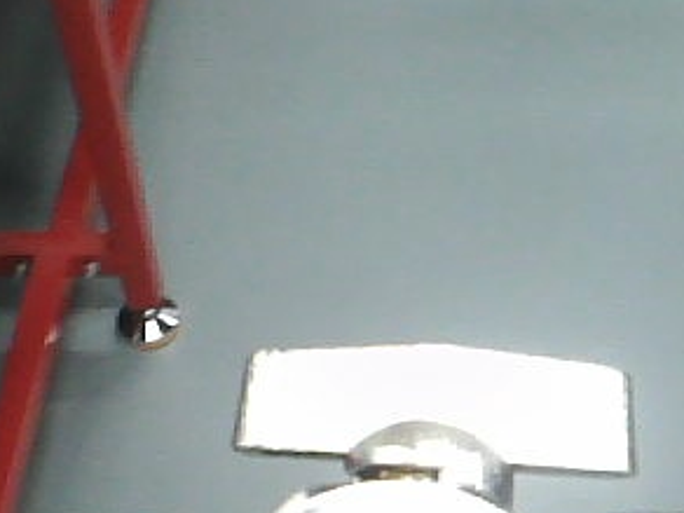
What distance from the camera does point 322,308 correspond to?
4.923 feet

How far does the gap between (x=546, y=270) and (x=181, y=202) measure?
51.9 centimetres

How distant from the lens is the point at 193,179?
1.673m

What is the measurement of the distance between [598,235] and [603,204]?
2.37 inches

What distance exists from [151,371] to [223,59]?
61.9 cm

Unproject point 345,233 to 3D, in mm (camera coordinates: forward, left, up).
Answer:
(1589, -5, 32)

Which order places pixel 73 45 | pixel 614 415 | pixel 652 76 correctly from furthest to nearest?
pixel 652 76
pixel 73 45
pixel 614 415

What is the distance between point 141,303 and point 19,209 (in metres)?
0.315

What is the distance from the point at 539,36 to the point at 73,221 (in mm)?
851

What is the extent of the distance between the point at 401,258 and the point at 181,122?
0.431 m

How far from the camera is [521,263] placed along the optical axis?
1544mm

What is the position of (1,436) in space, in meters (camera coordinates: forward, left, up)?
(1.243, 0.362, -0.192)

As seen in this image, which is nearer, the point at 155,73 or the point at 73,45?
the point at 73,45

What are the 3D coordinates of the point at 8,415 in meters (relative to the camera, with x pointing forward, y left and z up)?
(1.261, 0.360, -0.172)

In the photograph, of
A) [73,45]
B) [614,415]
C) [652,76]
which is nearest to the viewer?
[614,415]

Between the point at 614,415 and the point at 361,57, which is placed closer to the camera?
the point at 614,415

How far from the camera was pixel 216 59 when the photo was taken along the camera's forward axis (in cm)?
185.4

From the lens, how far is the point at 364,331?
1463 mm

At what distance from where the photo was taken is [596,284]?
4.969 ft

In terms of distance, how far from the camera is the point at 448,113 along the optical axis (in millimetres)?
1756

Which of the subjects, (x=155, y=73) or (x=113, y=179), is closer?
(x=113, y=179)

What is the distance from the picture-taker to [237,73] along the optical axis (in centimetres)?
183.2

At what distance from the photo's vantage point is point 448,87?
1.795 metres
